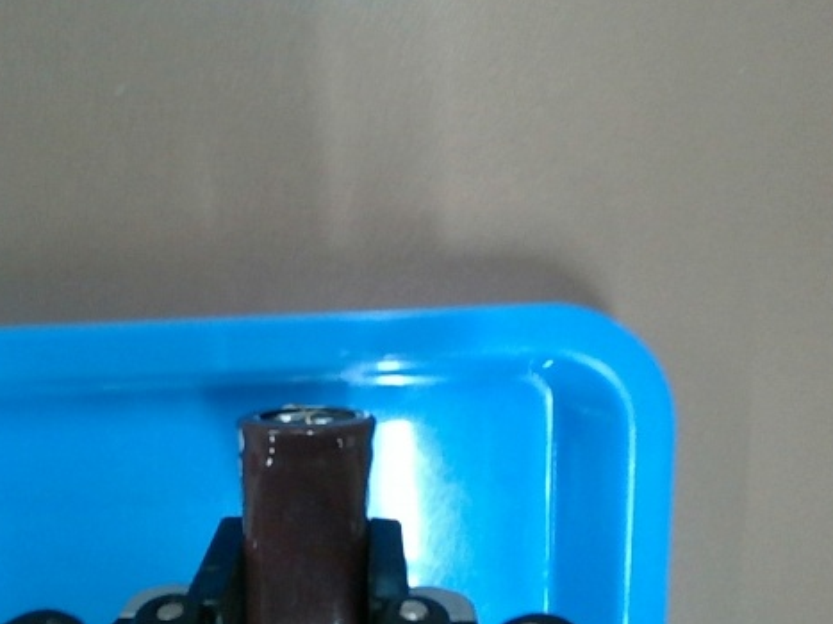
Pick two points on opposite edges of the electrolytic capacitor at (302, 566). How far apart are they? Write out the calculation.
Physical span ≈ 2.4 cm
Edges: (245, 565), (367, 569)
Apparent span = √((367 - 245)² + (569 - 565)²) = 122 px
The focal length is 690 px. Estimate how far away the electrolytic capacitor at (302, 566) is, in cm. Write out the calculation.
Depth = focal length · physical span / apparent span = 690 · 2.4 / 122 = 13.6 cm
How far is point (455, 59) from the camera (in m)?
0.198
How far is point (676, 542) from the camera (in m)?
0.226
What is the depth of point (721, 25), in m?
0.201
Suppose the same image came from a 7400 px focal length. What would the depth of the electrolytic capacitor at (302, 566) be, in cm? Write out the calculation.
Depth = focal length · physical span / apparent span = 7400 · 2.4 / 122 = 145.6 cm
